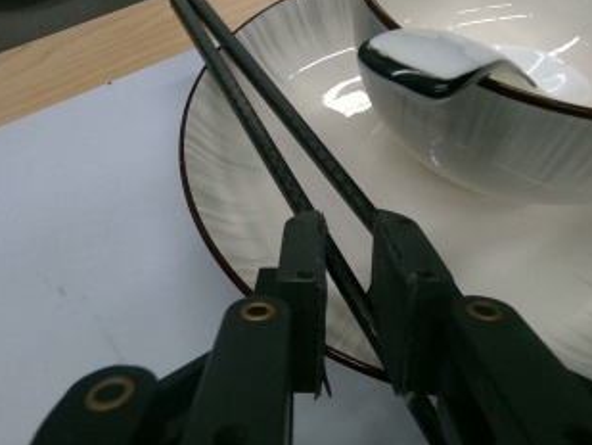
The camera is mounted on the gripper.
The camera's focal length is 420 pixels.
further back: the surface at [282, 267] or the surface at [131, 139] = the surface at [131, 139]
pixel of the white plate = [230, 183]
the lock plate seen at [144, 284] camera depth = lock plate not found
